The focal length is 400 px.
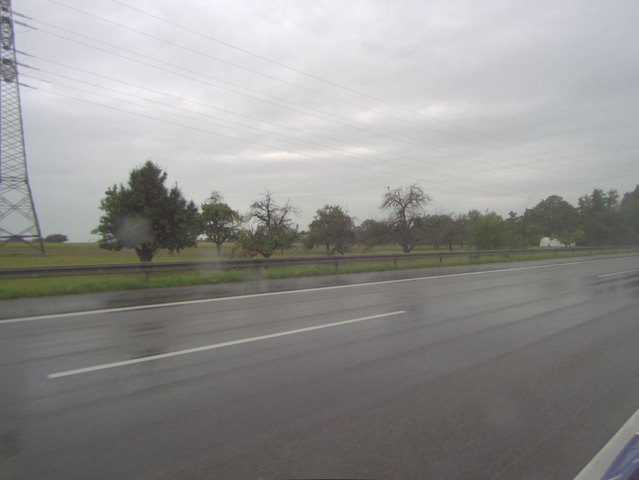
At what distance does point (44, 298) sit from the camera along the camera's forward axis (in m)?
10.0

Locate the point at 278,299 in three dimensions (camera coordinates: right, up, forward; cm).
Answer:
(-95, -135, 934)

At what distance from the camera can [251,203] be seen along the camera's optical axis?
3355 centimetres

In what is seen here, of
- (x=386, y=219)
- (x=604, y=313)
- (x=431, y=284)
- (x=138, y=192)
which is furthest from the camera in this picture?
(x=386, y=219)

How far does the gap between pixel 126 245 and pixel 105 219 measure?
7.78ft

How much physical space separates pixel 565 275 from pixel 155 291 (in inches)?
564

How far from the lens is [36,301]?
924 cm

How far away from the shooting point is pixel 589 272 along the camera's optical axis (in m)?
16.2

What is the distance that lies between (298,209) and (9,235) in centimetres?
4505

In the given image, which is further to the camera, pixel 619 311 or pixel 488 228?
pixel 488 228

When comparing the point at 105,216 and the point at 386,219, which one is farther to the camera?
the point at 386,219

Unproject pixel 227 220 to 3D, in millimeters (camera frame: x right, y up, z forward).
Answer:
(-12578, 2621, 54361)

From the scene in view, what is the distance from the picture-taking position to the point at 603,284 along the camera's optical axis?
39.5ft

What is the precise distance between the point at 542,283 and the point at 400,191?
115ft

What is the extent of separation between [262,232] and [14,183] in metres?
41.8

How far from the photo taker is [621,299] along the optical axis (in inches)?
359

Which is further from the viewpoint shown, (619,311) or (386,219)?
(386,219)

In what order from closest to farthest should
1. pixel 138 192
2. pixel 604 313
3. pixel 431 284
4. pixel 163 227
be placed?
pixel 604 313 < pixel 431 284 < pixel 138 192 < pixel 163 227

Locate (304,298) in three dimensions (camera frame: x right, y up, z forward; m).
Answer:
(-0.36, -1.34, 9.53)

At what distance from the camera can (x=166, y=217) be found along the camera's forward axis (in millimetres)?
29813

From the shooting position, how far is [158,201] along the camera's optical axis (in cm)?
2914

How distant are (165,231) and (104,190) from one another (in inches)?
191

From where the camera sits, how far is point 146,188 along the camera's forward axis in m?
28.9
